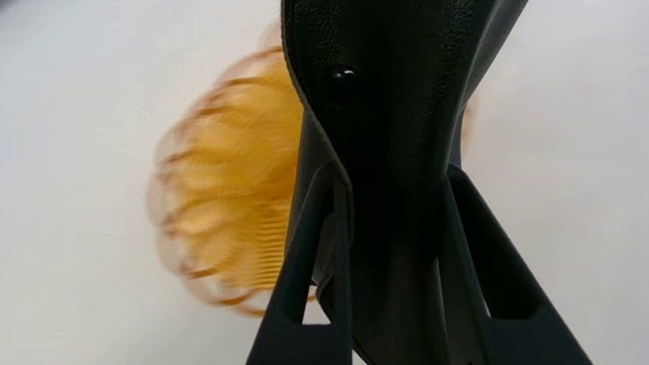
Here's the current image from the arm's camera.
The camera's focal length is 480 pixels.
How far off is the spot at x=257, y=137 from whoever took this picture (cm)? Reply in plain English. From the viewpoint of this photo, the spot at x=257, y=137 is 28.3 centimeters away.
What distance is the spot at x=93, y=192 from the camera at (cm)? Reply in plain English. The range from the camera to the spot at x=93, y=192 is 31.6 centimeters.
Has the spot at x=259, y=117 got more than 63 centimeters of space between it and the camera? no
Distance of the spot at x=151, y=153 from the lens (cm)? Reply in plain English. The camera sees the spot at x=151, y=153 at a depth of 31.1 centimeters.
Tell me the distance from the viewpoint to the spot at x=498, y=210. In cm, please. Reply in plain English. The spot at x=498, y=210 is at a depth of 29.0 centimeters.
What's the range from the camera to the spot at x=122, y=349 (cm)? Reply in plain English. The range from the camera to the spot at x=122, y=349 is 31.7 centimeters.
